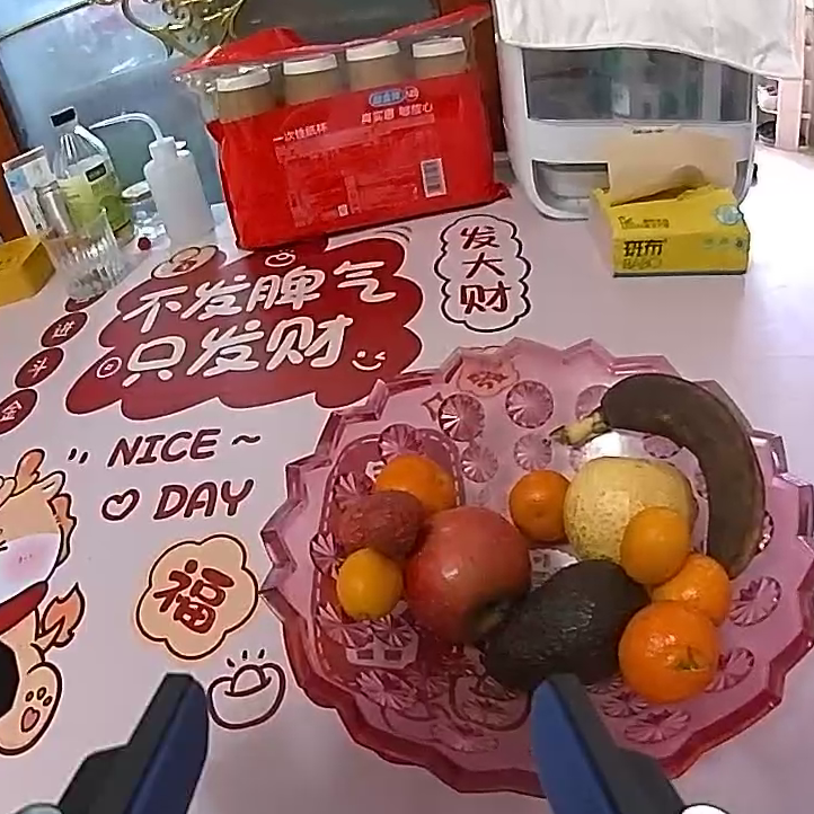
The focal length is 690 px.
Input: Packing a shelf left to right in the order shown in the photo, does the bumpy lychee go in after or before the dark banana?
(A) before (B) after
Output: (A)
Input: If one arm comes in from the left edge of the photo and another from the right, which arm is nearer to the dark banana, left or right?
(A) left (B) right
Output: (B)
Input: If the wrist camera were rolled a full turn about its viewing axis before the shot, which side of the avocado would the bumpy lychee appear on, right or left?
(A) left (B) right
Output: (A)
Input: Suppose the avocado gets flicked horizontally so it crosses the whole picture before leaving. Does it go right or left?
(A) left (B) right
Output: (A)
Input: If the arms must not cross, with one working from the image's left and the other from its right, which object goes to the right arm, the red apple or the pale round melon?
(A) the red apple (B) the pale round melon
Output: (B)
